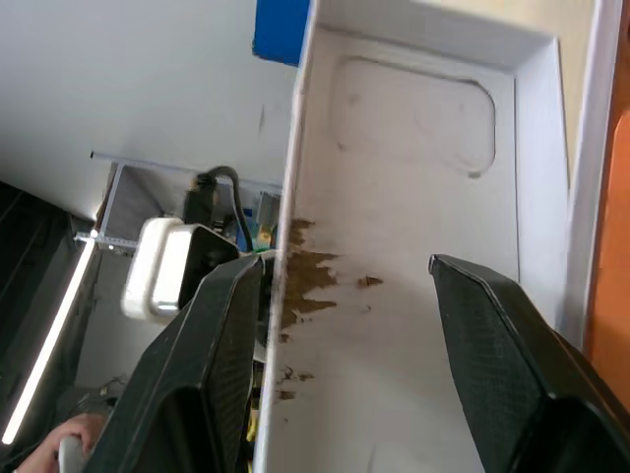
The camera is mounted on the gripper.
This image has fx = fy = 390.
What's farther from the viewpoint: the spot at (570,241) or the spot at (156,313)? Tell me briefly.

Looks like the spot at (156,313).

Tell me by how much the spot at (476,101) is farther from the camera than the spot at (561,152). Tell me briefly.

2.6 centimeters behind.

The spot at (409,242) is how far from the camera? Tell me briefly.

12.6 centimeters, roughly.

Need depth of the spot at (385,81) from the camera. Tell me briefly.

Approximately 14.2 centimeters.

